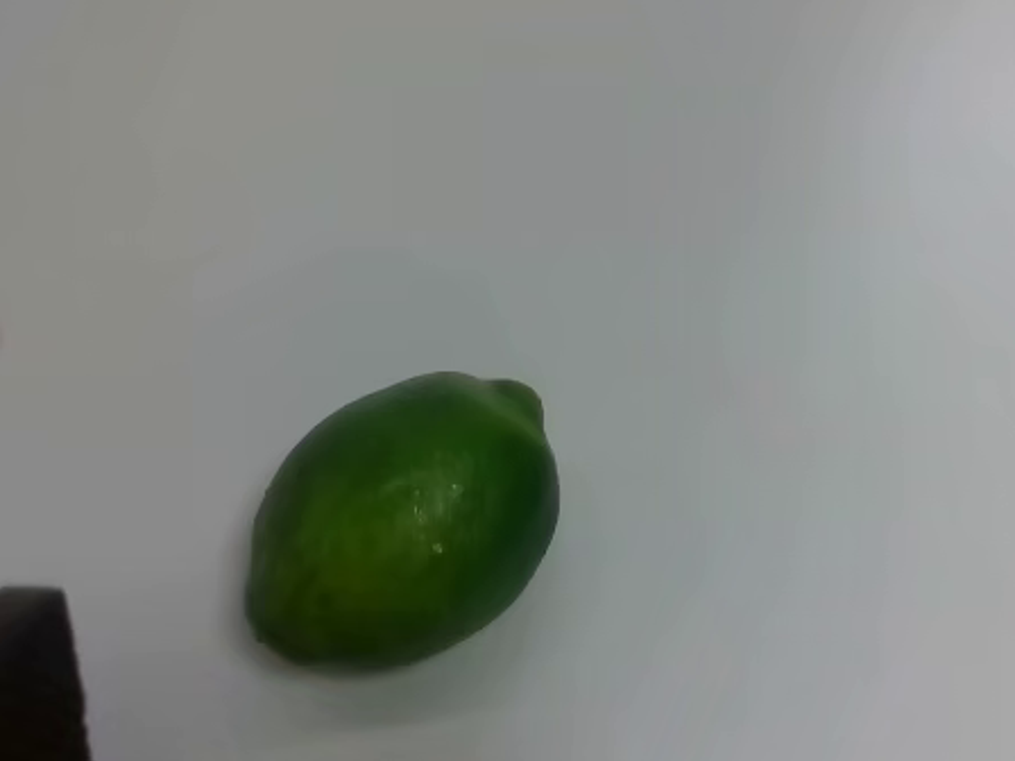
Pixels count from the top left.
Question: The lime at (406, 517): how wide? [centimetres]
Answer: about 7.7cm

Question: What's the camera's distance to the lime at (406, 517)? [centimetres]
Answer: about 33.5cm

